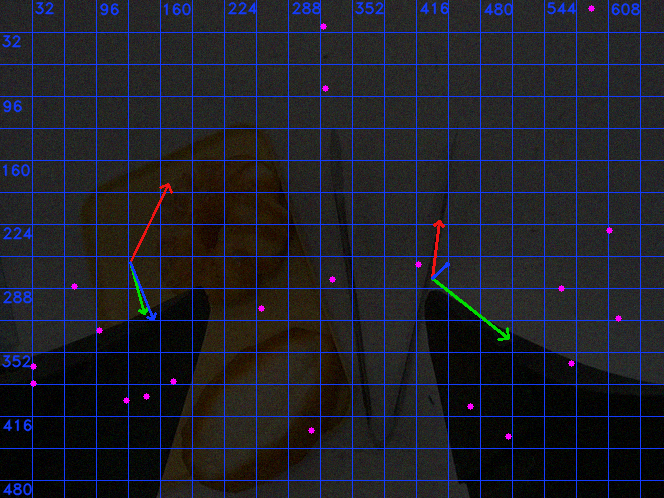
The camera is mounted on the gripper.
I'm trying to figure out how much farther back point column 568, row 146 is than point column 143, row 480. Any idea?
24.9 centimeters
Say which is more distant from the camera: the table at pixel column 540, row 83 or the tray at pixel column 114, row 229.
The tray
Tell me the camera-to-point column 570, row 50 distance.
37.0 centimeters
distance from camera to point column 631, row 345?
31.0 centimeters
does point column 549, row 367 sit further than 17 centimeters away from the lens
No
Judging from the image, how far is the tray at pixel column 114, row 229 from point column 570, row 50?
47.9 centimeters
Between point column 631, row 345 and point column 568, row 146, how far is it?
17.2 centimeters
